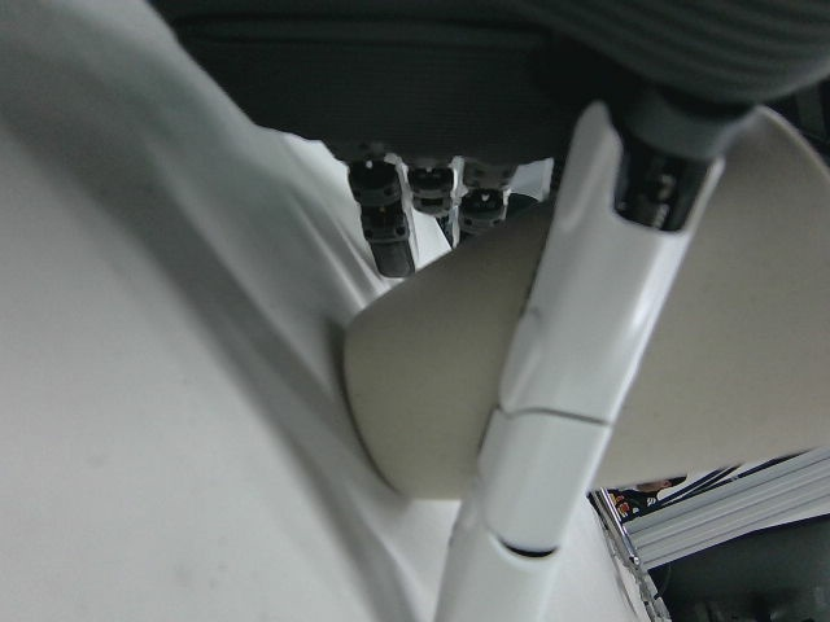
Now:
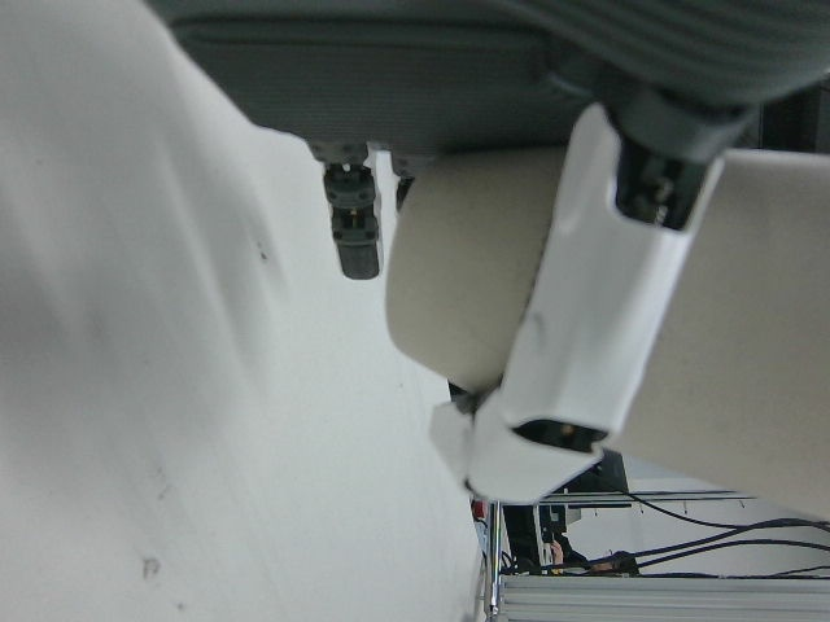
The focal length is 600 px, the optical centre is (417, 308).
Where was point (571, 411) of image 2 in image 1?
moved
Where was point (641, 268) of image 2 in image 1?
moved
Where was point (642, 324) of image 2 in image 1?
moved
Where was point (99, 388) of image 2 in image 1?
[408, 528]
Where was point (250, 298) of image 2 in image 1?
hidden
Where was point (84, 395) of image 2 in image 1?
[406, 545]
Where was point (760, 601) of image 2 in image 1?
out of view
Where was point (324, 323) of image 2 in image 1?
hidden
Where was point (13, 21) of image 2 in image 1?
[183, 152]
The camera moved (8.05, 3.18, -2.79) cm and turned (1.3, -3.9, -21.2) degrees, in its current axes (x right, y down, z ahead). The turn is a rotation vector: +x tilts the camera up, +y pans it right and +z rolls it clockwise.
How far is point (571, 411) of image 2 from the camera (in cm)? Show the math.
Match in image 1: it moved, so can't triangulate
Depth by eye ~ 8.2 cm
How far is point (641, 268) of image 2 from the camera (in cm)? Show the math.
Match in image 1: it moved, so can't triangulate
Depth by eye ~ 7.4 cm
